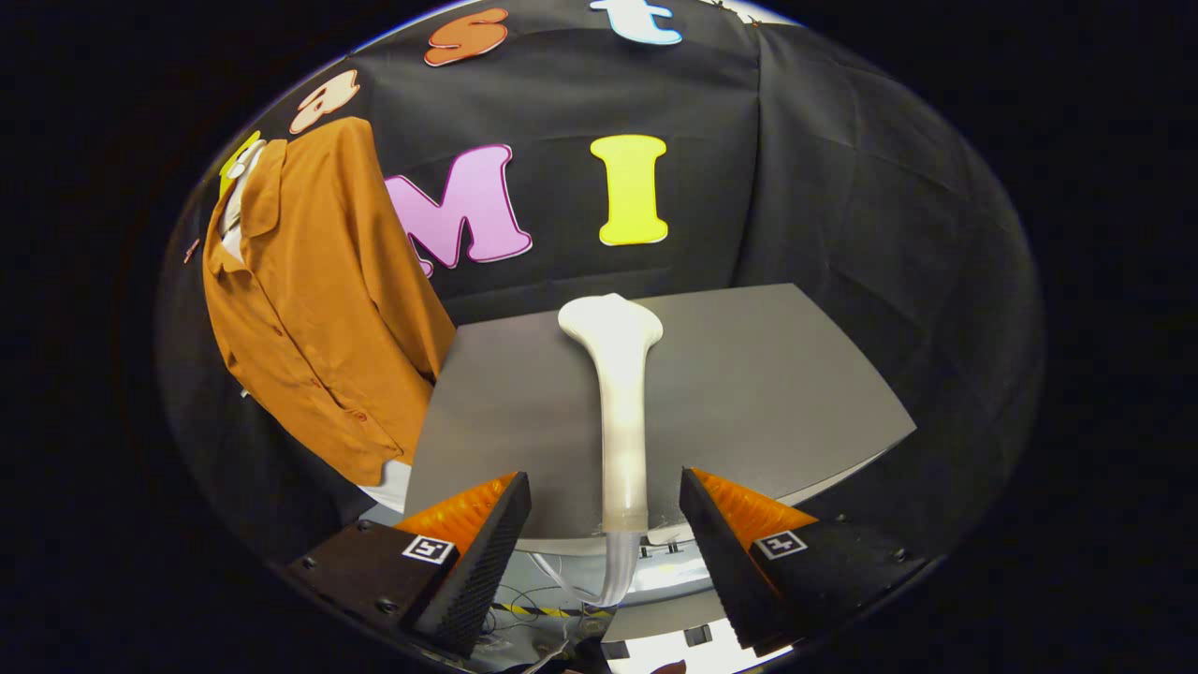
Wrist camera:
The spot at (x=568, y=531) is 0.0 centimetres above the table.
